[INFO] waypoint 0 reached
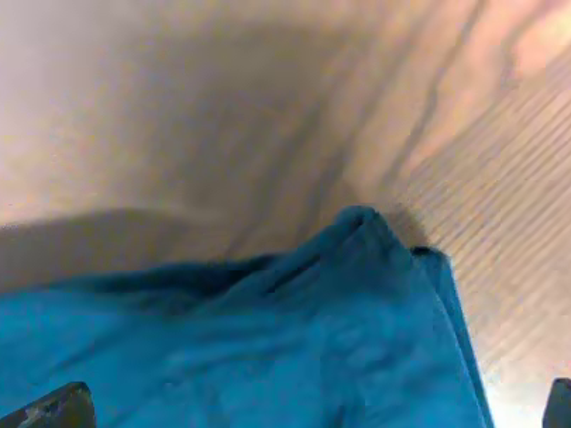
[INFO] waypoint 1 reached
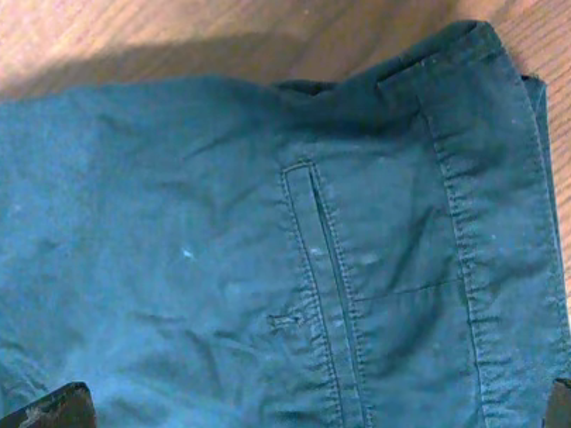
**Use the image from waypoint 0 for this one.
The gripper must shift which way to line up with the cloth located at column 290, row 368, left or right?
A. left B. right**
A

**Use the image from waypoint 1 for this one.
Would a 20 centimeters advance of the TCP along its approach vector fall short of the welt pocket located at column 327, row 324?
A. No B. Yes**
A

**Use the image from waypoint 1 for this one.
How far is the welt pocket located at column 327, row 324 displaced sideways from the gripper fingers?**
Right by 0.5 centimeters.

